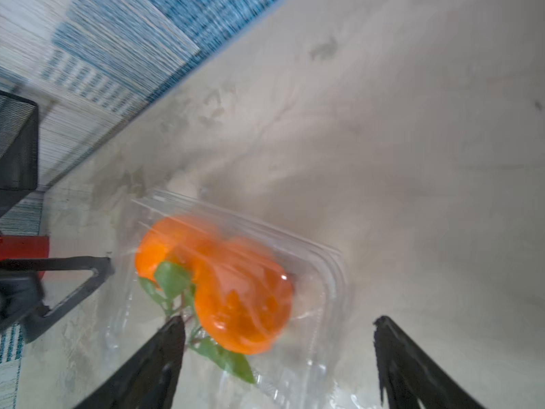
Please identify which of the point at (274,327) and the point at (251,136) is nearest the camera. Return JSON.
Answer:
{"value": "point at (274,327)"}
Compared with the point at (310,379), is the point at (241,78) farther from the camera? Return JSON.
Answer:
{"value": true}
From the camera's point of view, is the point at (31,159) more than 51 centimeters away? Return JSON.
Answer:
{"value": false}
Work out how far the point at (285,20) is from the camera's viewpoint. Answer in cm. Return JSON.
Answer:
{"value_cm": 21.0}
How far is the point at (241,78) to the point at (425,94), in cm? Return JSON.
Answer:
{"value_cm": 16.6}
